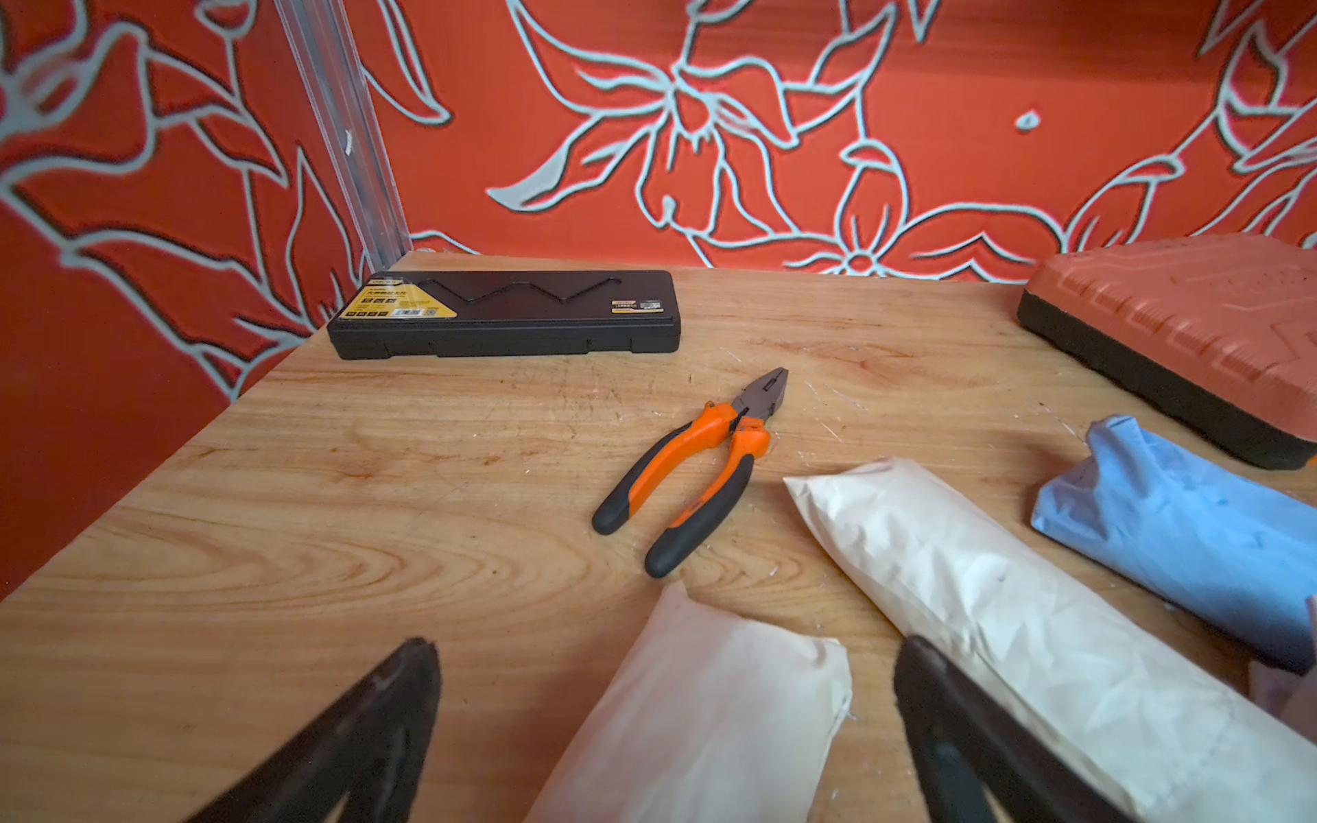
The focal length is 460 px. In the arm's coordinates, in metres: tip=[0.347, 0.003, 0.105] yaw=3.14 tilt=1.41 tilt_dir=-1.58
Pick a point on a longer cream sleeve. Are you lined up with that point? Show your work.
Longer cream sleeve: pixel (997, 605)
Going straight down, the gripper lands at: (662, 753)
Error right in the picture ~ 0.113 m
Error up in the picture ~ 0.040 m
Picture right, in the arm's axes = (cos(yaw), sin(yaw)) = (cos(3.14), sin(3.14)) = (-1.000, 0.002)
Picture up, in the arm's axes = (-sin(yaw), cos(yaw)) = (-0.002, -1.000)
Move = error right * picture right + error up * picture up = 0.113 * (-1.000, 0.002) + 0.040 * (-0.002, -1.000) = (-0.113, -0.040) m
Goal = tip + move = (0.347, 0.003) + (-0.113, -0.040) = (0.234, -0.037) m
Length of the move = sqrt((-0.113)**2 + (-0.040)**2) = 0.120 m
Lined up (within 0.02 m)? 0.120 >= 0.02, so no
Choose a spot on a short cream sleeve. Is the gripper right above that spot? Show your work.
Short cream sleeve: pixel (702, 720)
Going straight down, the gripper lands at: (662, 753)
Error right in the picture ~ 0.011 m
Error up in the picture ~ 0.007 m
Picture right, in the arm's axes = (cos(yaw), sin(yaw)) = (cos(3.14), sin(3.14)) = (-1.000, 0.002)
Picture up, in the arm's axes = (-sin(yaw), cos(yaw)) = (-0.002, -1.000)
Move = error right * picture right + error up * picture up = 0.011 * (-1.000, 0.002) + 0.007 * (-0.002, -1.000) = (-0.011, -0.007) m
Goal = tip + move = (0.347, 0.003) + (-0.011, -0.007) = (0.336, -0.004) m
Length of the move = sqrt((-0.011)**2 + (-0.007)**2) = 0.013 m
Lined up (within 0.02 m)? 0.013 < 0.02, so yes
